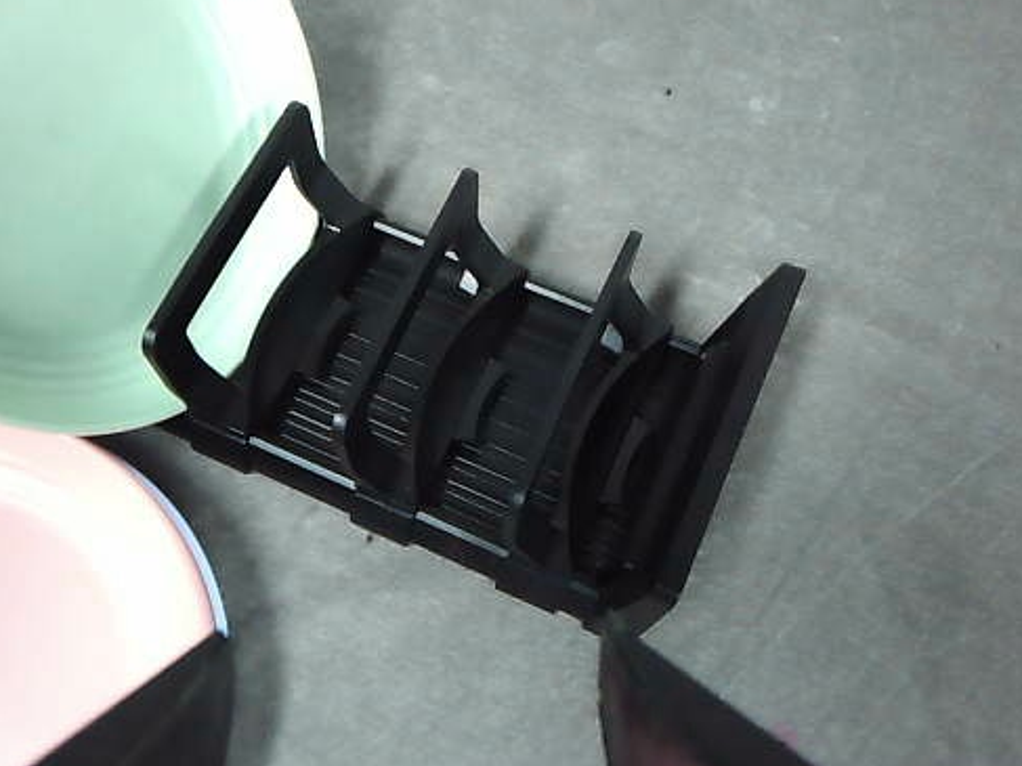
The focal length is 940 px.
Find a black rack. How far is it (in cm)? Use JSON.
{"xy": [471, 406], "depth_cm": 35.5}
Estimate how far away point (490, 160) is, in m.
0.410
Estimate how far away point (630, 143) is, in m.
0.412
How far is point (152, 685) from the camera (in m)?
0.105
